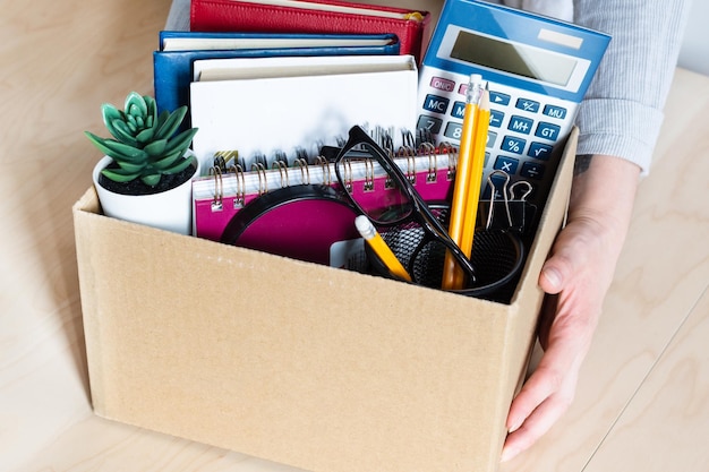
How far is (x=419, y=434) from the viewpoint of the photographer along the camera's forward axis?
60 cm

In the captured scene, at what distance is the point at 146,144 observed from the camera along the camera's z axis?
0.61 meters

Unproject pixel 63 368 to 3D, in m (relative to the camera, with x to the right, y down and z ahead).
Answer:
(-0.23, 0.10, 0.69)

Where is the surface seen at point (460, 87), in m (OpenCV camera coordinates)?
(0.09, -0.12, 0.73)

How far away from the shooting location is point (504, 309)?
52cm

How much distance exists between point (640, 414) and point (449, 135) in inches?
10.8

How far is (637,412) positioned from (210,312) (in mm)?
355

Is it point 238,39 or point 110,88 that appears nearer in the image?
point 238,39

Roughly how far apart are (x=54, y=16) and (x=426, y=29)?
530 mm

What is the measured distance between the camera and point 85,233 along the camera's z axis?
584 mm

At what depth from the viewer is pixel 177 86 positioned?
2.21ft

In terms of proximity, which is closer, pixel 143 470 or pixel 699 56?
pixel 143 470

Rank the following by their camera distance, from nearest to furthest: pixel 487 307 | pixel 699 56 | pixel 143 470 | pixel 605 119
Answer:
pixel 487 307, pixel 143 470, pixel 605 119, pixel 699 56

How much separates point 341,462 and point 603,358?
256 mm

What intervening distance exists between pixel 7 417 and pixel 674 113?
764 mm

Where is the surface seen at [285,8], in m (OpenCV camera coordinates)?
(-0.06, -0.18, 0.72)

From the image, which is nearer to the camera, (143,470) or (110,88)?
(143,470)

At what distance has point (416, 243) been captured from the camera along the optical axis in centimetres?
68

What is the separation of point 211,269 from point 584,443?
1.07 feet

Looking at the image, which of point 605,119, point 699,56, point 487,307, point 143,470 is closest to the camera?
point 487,307

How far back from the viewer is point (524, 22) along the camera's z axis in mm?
696

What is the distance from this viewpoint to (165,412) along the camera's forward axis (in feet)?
2.13

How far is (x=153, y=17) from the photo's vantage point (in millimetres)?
1094
